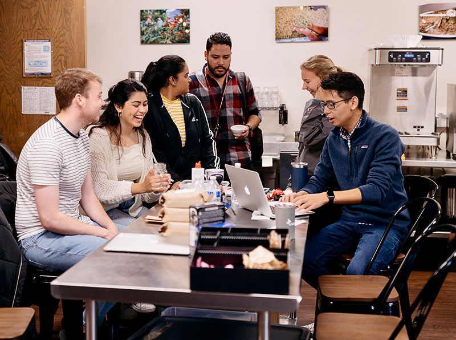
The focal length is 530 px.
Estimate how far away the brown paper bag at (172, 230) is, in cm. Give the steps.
Edge pixels: (158, 229), (189, 229)
Physical size ≈ 11.9 cm
Apparent size = 189 − 158 = 31 px
Distance = focal length × physical size / apparent size = 530 × 11.9 / 31 = 203.5 cm
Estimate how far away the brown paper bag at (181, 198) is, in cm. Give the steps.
Edge pixels: (159, 200), (211, 197)
Physical size ≈ 20.7 cm
Apparent size = √((211 − 159)² + (200 − 197)²) = 52 px
Distance = focal length × physical size / apparent size = 530 × 20.7 / 52 = 211.0 cm
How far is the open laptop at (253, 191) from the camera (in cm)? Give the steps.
Edge pixels: (226, 165), (275, 217)
Physical size ≈ 32.1 cm
Apparent size = √((275 − 226)² + (217 − 165)²) = 71 px
Distance = focal length × physical size / apparent size = 530 × 32.1 / 71 = 239.6 cm
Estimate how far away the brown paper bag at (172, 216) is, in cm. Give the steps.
Edge pixels: (158, 215), (189, 215)
Physical size ≈ 12.2 cm
Apparent size = 189 − 158 = 31 px
Distance = focal length × physical size / apparent size = 530 × 12.2 / 31 = 208.6 cm
